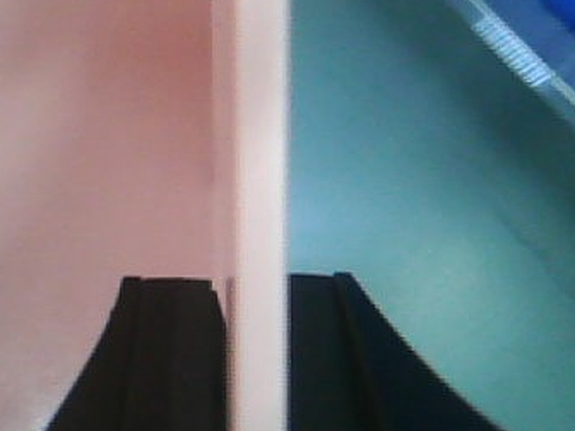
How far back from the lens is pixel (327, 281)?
about 107 mm
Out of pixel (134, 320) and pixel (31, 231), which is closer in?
pixel (134, 320)
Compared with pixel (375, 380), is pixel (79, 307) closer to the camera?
no
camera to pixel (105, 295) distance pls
about 209 mm
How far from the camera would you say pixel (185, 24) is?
about 201 mm
